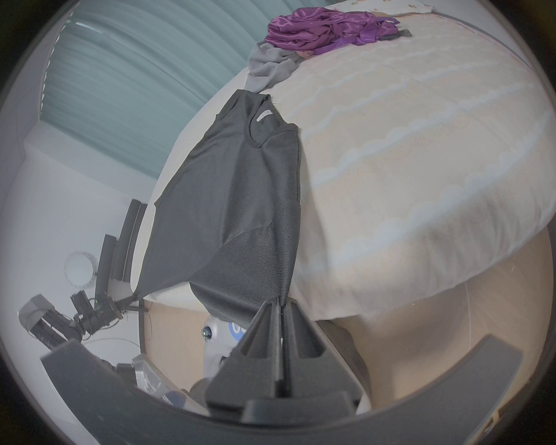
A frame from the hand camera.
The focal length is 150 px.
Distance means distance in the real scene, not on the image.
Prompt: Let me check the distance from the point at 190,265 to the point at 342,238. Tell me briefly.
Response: Roughly 23.1 cm in a straight line.

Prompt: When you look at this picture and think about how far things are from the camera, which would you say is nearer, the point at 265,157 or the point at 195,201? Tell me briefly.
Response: Closer: the point at 265,157

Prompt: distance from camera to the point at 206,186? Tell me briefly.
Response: The depth is 28.6 cm.

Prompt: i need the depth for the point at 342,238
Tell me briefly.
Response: The point at 342,238 sits about 11.7 cm away.

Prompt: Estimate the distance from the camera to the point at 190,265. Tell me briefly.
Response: The camera is 22.2 cm from the point at 190,265.

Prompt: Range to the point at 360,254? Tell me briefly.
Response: The depth is 10.6 cm.

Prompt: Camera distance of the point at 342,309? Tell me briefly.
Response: 11.4 cm from the camera.

